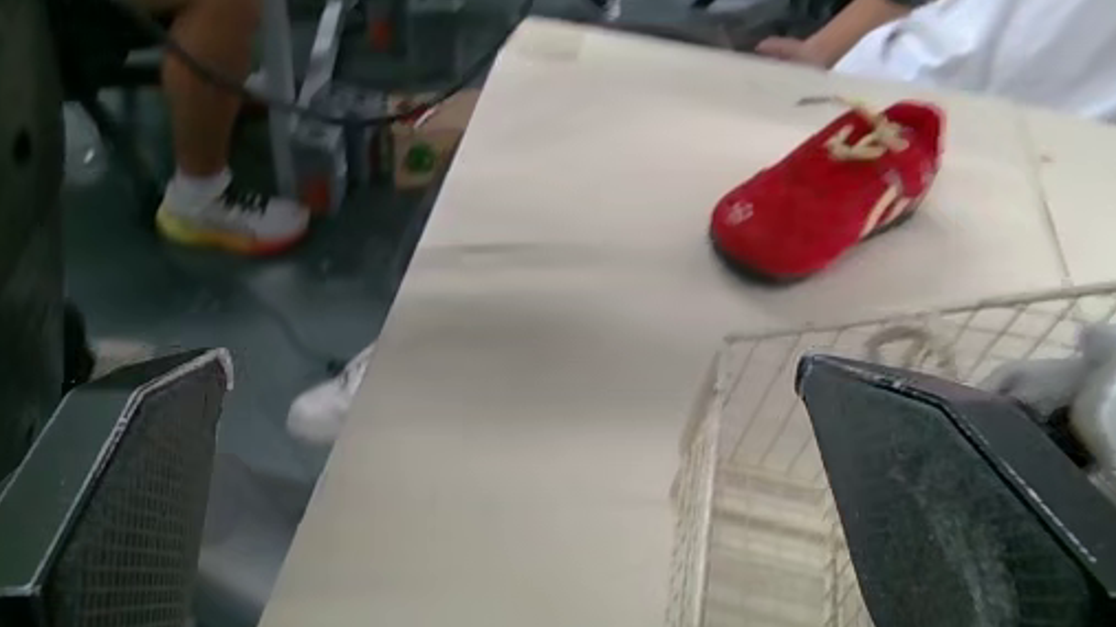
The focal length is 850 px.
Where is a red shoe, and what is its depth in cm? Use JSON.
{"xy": [855, 181], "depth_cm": 47.6}
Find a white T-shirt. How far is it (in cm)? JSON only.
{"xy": [1051, 18], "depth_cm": 81.2}
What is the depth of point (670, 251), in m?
0.503
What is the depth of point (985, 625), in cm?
6.9
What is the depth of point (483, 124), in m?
0.595
